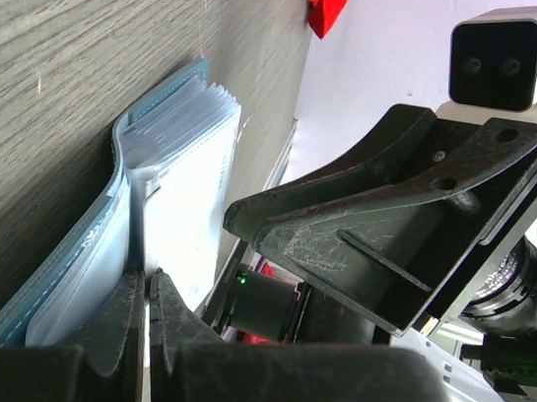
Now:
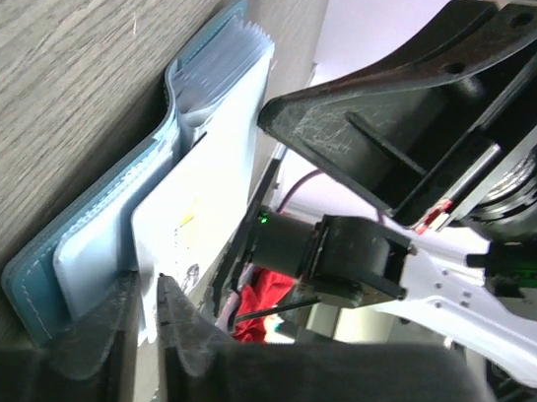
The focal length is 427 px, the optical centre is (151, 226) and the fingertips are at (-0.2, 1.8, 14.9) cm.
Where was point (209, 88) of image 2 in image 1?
[163, 143]
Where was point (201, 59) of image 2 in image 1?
[157, 115]
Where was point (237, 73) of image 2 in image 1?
[198, 130]
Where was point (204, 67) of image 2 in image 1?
[160, 123]
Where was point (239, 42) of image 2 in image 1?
[202, 101]
